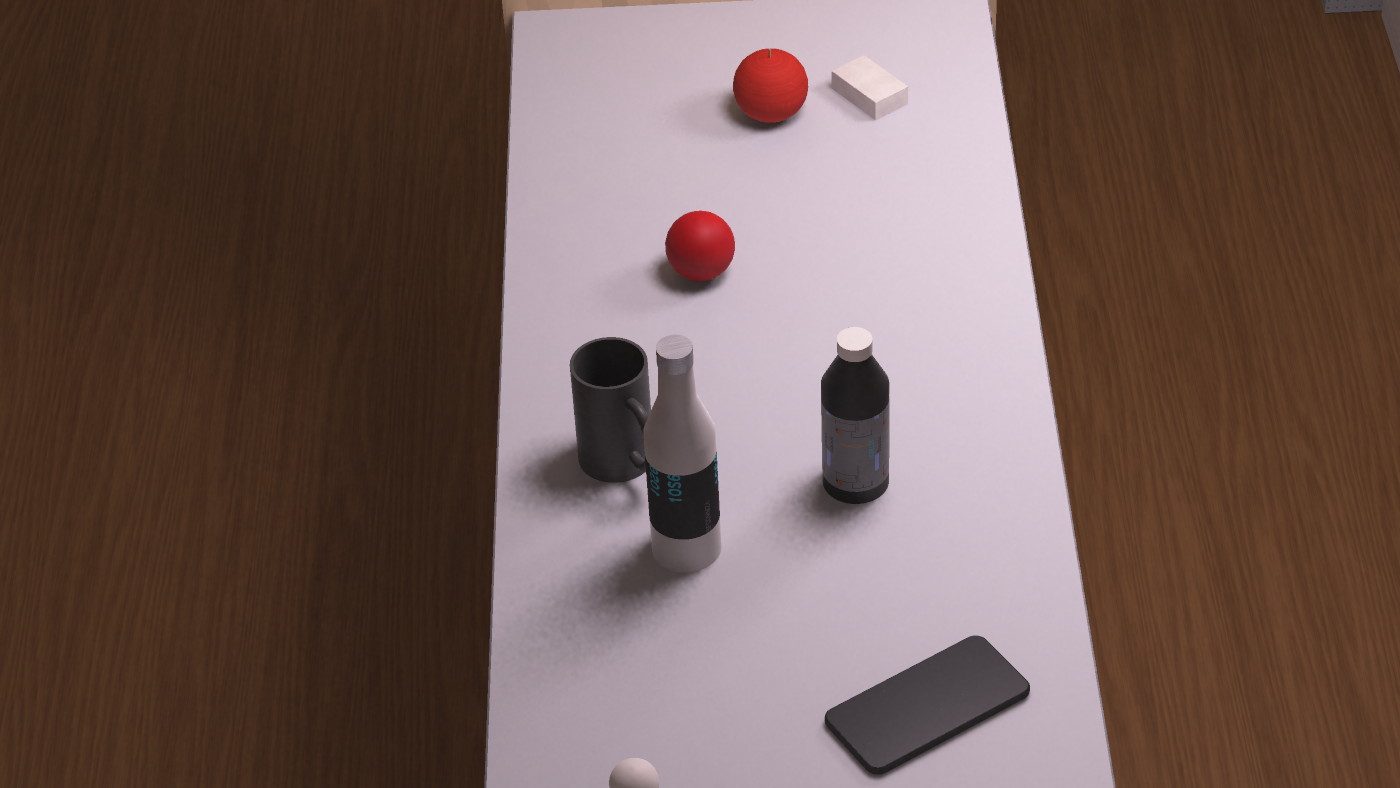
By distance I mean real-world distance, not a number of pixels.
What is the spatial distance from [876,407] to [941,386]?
0.190 m

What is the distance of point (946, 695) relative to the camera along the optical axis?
2488mm

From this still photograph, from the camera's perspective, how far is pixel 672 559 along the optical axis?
8.552 feet

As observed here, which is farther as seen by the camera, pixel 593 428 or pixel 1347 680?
pixel 1347 680

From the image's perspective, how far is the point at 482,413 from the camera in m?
3.870

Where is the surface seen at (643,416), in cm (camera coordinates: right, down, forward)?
(-4.8, 1.9, 262.4)

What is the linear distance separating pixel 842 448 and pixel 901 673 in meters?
0.221

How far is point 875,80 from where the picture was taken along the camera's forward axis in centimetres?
308.0

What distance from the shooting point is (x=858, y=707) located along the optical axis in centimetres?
248.3

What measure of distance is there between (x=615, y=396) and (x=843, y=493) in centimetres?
21.7

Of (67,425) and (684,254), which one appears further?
(67,425)

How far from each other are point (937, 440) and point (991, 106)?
19.37 inches

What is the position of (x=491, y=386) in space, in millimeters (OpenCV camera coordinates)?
(-266, -10, 3906)

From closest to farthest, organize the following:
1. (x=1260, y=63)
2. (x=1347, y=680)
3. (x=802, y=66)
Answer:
(x=802, y=66) → (x=1347, y=680) → (x=1260, y=63)

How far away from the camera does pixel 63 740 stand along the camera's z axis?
3.492 m

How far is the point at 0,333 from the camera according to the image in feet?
13.194

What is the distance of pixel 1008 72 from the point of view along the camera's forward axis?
4.353 m
